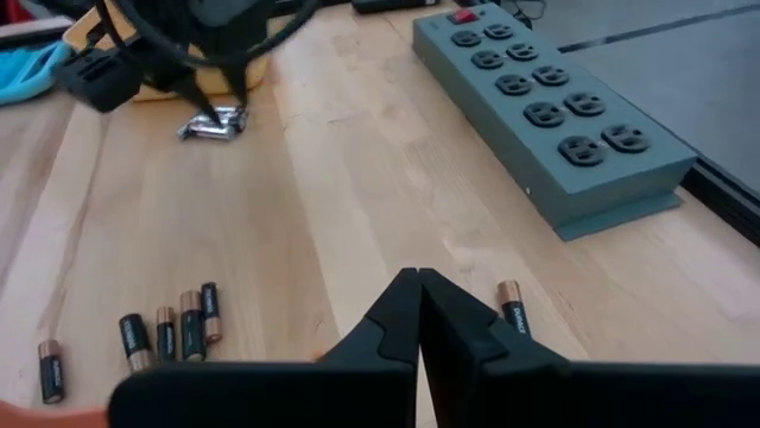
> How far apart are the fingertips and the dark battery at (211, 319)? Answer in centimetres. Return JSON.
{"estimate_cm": 20.3}
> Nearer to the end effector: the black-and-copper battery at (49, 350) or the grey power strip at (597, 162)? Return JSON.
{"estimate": "grey power strip"}
